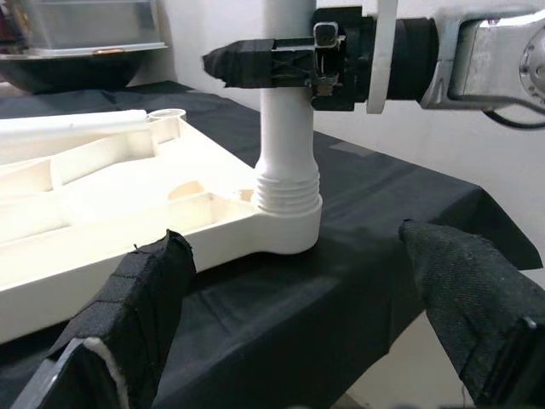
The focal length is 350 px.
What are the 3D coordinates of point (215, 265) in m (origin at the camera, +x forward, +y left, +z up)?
(0.263, 0.044, -0.042)

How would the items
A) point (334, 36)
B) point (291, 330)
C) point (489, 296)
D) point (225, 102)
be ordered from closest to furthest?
1. point (489, 296)
2. point (334, 36)
3. point (291, 330)
4. point (225, 102)

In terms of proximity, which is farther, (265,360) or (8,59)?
(8,59)

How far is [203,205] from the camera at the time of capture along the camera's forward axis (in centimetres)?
29.6

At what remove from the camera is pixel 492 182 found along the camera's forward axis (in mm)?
411

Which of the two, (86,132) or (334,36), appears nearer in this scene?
(334,36)

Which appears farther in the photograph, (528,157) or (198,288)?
(528,157)

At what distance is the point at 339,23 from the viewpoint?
0.192 meters

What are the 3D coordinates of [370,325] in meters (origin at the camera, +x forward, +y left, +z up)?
(0.300, -0.085, -0.101)

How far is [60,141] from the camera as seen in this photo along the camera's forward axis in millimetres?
396

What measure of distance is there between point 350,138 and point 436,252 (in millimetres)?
477

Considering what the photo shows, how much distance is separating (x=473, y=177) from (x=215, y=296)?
0.358 metres

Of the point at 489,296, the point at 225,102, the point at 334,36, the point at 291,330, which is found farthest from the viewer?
the point at 225,102

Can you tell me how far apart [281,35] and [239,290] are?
0.174 m

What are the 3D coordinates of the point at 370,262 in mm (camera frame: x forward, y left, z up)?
(283, -80, -43)

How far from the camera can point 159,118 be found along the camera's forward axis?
46.0 cm

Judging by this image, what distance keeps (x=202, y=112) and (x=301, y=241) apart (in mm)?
505

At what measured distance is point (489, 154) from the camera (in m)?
0.404

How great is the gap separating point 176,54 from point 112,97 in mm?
200

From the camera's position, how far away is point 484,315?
0.223 feet

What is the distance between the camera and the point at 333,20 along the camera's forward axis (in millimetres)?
193

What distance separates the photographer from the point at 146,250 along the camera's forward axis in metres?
0.085
